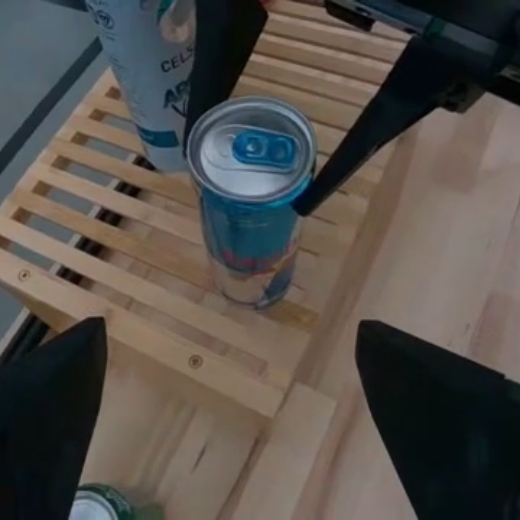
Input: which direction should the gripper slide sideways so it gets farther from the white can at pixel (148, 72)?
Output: right
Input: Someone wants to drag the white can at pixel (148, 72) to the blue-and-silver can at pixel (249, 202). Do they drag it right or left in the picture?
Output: right
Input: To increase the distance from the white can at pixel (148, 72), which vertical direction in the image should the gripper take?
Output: down
